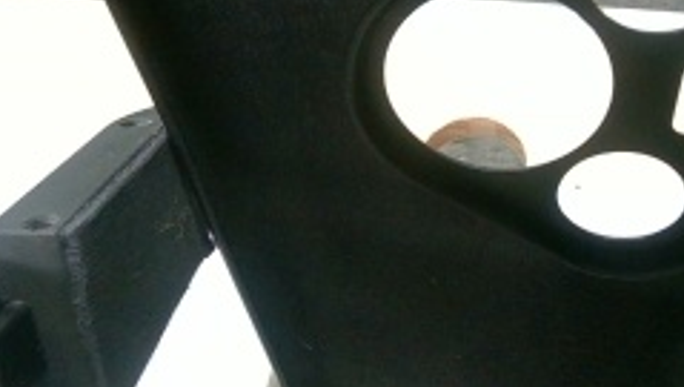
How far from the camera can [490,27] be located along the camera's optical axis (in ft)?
1.059

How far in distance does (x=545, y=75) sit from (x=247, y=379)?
0.641ft

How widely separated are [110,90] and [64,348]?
0.320 m

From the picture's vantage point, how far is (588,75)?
293mm

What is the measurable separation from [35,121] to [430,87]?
206 mm

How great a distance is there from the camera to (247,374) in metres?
0.242

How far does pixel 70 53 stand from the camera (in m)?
0.395

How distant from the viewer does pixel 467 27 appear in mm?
326

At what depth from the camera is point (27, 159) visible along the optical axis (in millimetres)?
327

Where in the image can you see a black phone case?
(276,161)

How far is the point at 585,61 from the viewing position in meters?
0.296

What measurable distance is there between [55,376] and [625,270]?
0.070m

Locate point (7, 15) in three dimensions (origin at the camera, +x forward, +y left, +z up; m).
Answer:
(0.432, 0.222, 0.119)

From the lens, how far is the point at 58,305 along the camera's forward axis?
0.073 meters

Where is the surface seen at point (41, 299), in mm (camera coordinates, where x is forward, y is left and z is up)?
(73, 32, -11)
